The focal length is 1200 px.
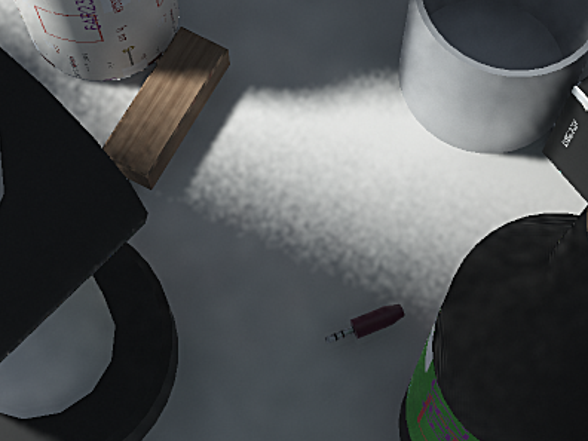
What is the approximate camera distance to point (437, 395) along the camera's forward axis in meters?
0.412

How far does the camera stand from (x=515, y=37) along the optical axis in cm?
61.0

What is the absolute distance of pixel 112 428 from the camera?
515 mm

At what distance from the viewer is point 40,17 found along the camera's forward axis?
551 millimetres

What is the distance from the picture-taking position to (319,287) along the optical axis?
57.1 centimetres

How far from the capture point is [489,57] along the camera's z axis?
0.606 meters

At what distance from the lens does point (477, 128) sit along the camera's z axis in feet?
1.859

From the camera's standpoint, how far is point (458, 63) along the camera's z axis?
51.8cm
